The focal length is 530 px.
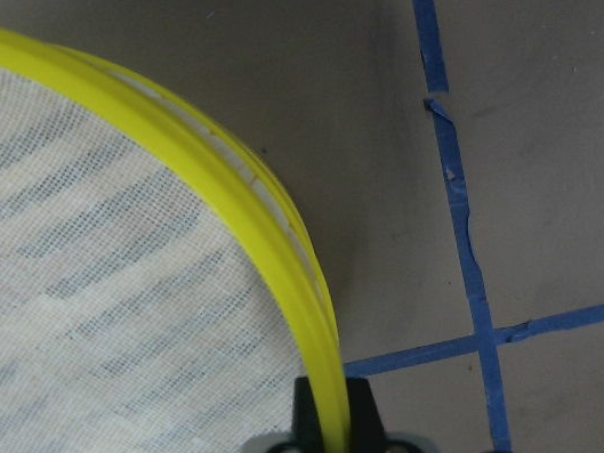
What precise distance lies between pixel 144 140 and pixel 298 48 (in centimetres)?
16.4

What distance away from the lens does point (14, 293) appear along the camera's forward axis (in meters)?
0.15

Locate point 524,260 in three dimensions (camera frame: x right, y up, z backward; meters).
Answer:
(0.116, -0.018, -0.279)

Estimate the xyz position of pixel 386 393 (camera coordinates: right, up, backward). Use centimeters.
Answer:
(4.6, -9.1, -29.2)

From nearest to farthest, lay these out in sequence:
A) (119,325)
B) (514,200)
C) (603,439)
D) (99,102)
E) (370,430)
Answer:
(99,102), (370,430), (119,325), (514,200), (603,439)

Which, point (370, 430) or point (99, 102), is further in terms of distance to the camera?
point (370, 430)

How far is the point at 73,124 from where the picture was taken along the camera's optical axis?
0.442ft

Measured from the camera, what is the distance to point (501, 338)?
28.8 cm

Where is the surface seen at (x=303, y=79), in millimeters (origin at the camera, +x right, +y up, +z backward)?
(1, 71, -257)

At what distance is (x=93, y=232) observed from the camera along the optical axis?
0.478 ft

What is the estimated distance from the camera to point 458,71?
0.26 m

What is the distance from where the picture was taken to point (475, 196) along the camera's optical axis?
0.27 m

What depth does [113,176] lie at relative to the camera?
14.0 centimetres

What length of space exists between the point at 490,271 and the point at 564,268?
0.128 ft

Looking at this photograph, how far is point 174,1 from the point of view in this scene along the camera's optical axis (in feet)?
0.81

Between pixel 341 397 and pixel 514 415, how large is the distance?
0.698ft

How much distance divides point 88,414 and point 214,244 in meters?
0.07

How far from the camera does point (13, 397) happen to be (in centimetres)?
15.8

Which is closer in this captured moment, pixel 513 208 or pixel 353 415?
pixel 353 415

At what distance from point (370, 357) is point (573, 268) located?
116 mm

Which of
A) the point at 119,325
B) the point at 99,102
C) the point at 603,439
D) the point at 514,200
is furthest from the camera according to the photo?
the point at 603,439

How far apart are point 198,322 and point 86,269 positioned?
3.5 cm

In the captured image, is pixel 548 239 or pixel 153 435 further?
pixel 548 239
